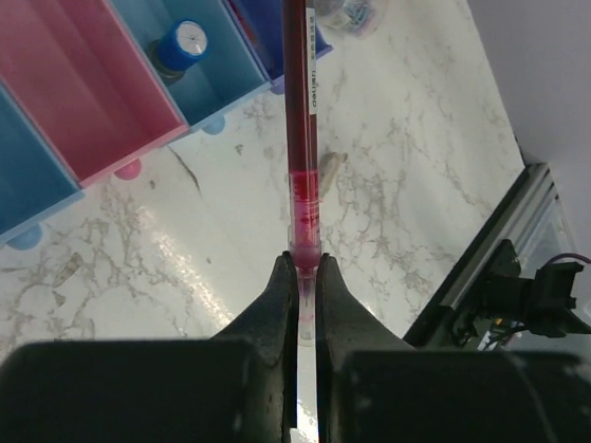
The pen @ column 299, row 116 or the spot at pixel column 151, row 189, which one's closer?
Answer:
the pen @ column 299, row 116
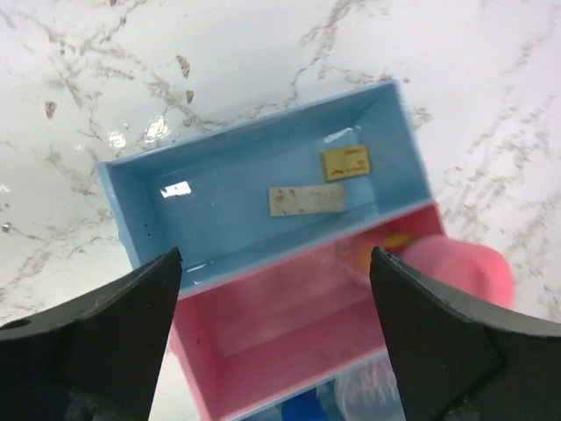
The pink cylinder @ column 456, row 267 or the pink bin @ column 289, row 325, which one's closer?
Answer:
the pink cylinder
